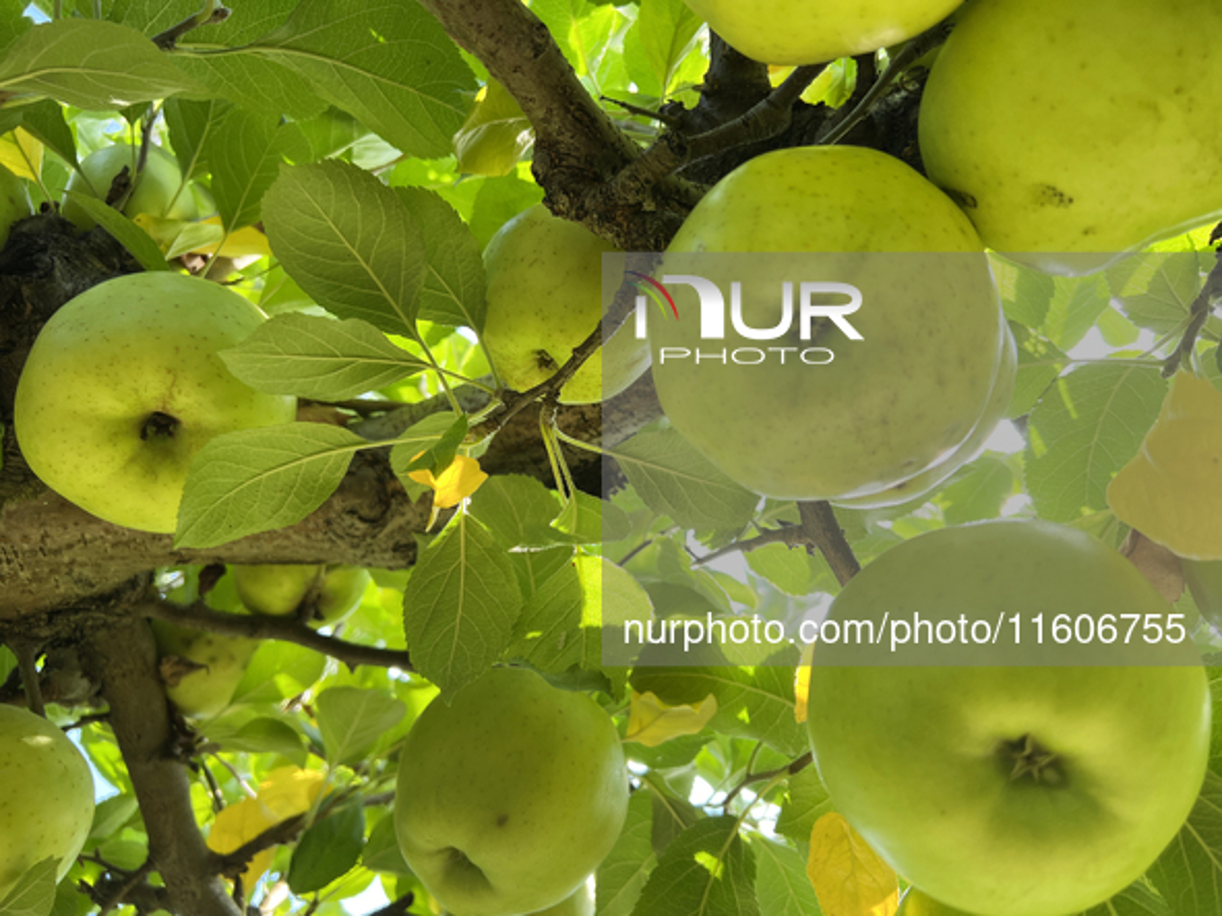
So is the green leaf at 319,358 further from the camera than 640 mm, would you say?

No.

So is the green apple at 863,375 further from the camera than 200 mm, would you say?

Yes.

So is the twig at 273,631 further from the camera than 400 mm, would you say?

Yes.

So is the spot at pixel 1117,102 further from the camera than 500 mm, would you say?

No.

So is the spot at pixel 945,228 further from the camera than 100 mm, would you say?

Yes.

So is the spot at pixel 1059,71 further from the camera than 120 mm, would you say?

Yes.

